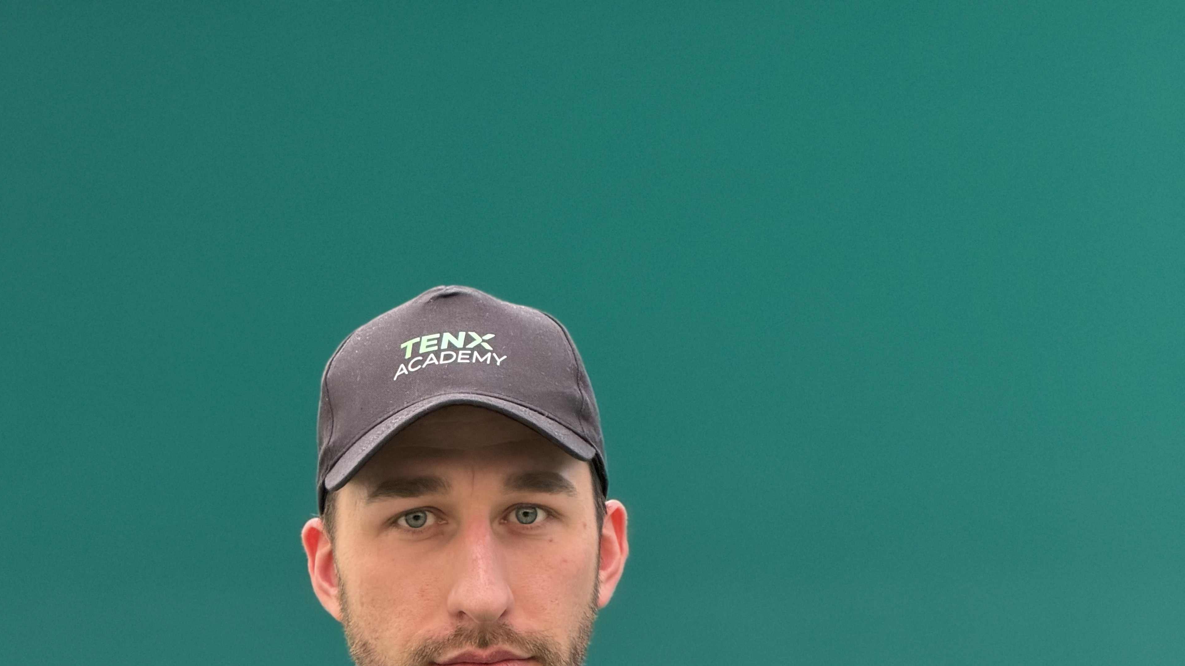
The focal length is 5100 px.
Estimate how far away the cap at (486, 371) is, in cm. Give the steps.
Edges: (318, 406), (598, 408)
Actual size: about 15.8 cm
Apparent size = sqrt((598 - 318)^2 + (408 - 406)^2) = 280 px
Depth = focal length * actual size / apparent size = 5100 * 15.8 / 280 = 287.8 cm
